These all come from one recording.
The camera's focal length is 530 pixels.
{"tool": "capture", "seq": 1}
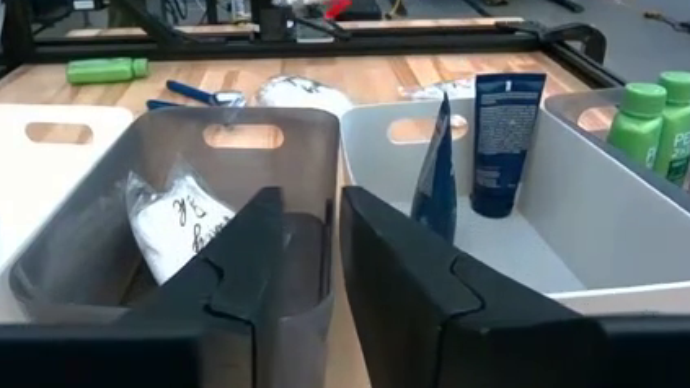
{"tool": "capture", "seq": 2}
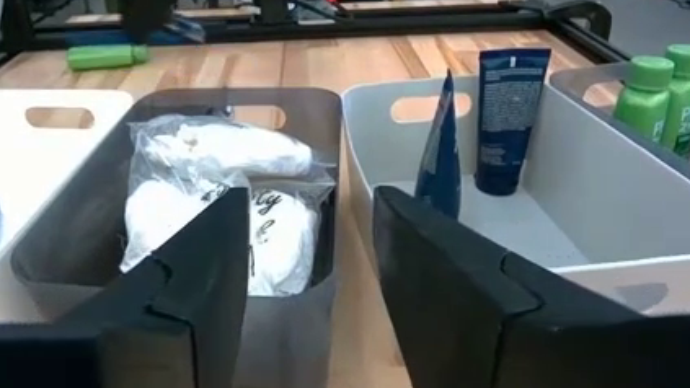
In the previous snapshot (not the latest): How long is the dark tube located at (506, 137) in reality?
10.1 cm

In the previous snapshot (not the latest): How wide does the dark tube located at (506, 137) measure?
3.8 cm

